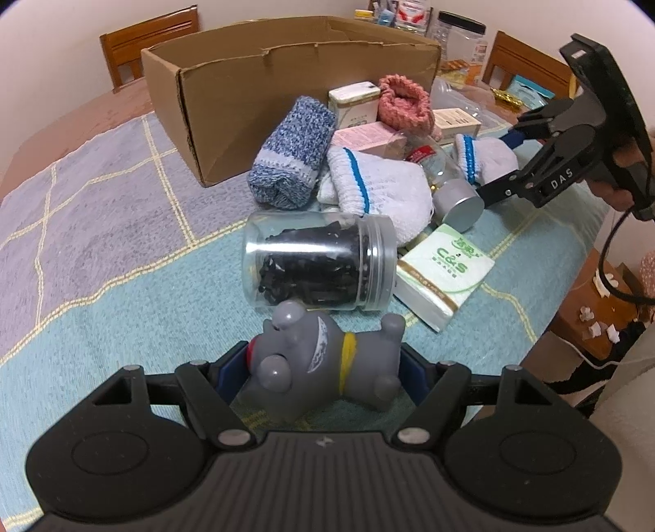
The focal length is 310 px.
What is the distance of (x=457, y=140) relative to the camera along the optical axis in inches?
10.16

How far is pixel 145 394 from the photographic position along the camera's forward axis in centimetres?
7.3

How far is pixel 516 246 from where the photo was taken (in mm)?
218

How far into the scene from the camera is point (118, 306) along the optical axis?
0.555 ft

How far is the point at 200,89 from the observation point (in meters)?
0.170

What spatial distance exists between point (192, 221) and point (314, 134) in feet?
0.371

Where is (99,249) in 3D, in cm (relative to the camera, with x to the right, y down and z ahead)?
(-18.1, -2.0, 19.6)

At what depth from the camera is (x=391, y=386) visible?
0.118 metres

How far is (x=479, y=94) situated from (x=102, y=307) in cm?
65.1

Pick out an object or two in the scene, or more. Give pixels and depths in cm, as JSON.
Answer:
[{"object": "yellow collar", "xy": [348, 355], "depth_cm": 12.5}]

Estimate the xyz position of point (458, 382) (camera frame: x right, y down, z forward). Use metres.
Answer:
(0.042, 0.033, 0.084)

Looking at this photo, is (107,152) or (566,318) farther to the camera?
(566,318)

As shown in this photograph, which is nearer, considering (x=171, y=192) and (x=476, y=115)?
(x=171, y=192)

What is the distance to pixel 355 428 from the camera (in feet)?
0.453

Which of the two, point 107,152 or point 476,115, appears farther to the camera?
point 476,115

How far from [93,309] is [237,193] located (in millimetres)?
145

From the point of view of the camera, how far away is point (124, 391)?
7.8cm

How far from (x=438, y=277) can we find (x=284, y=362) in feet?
0.335
